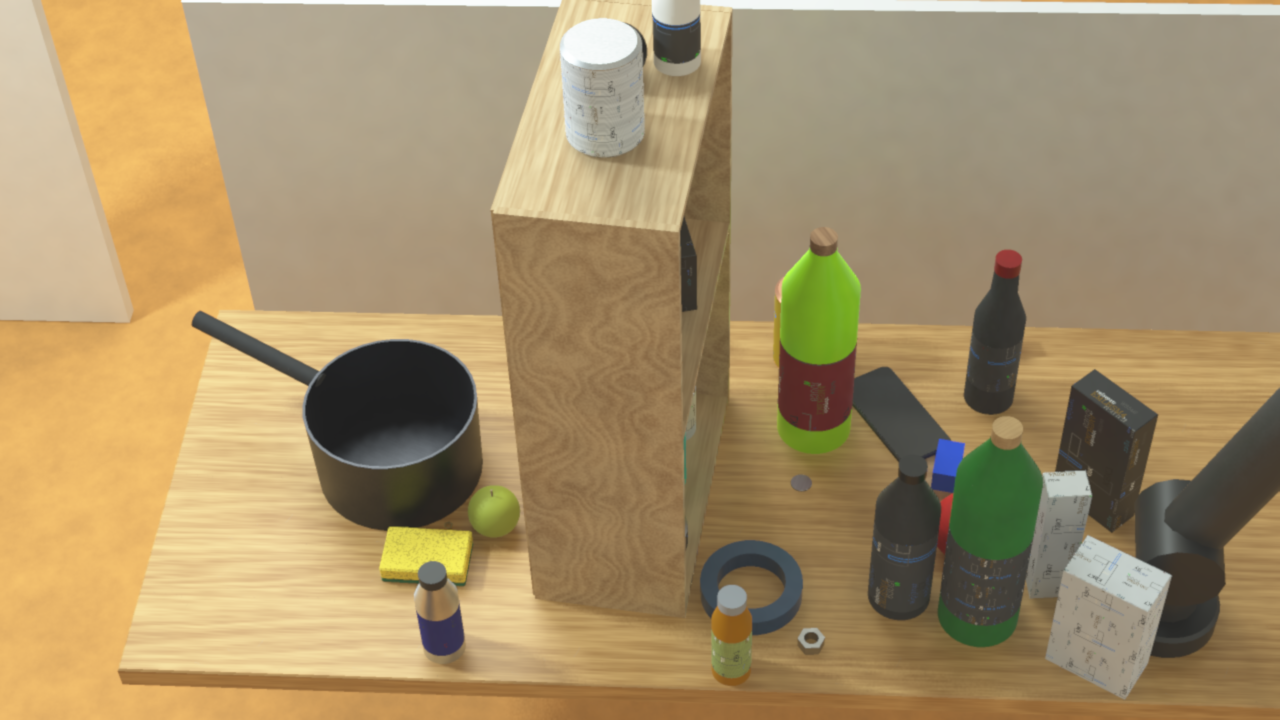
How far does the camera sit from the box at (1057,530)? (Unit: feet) 7.0
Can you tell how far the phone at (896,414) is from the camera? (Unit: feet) 7.9
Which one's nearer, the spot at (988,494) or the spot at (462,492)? spot at (988,494)
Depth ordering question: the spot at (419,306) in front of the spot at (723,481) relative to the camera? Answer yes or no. No.
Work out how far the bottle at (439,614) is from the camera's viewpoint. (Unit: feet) 6.9
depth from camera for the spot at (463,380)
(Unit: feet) 7.7
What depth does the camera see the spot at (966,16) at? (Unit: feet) 7.7
